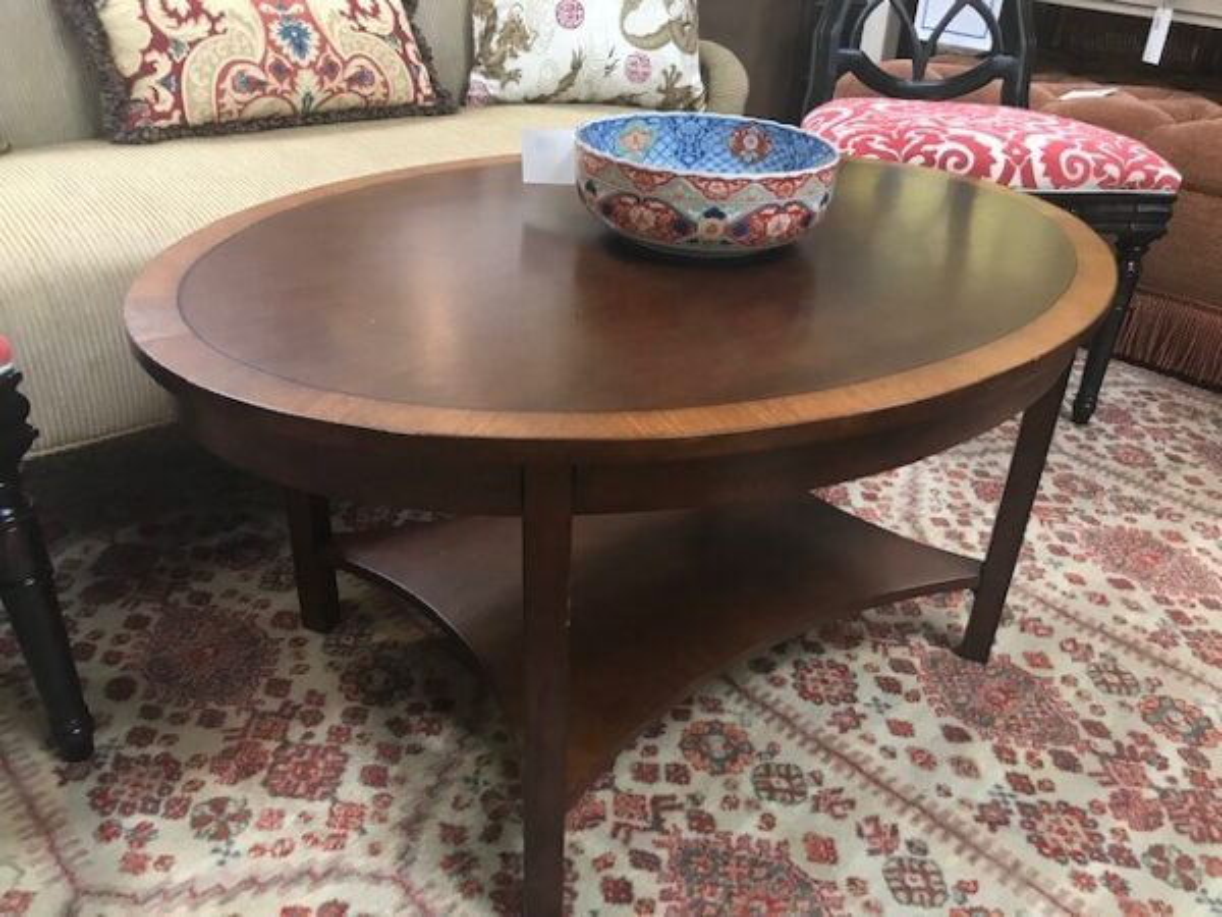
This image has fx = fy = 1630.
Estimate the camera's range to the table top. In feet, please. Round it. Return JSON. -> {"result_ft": 5}
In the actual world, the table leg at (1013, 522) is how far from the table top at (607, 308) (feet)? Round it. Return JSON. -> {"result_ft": 2}
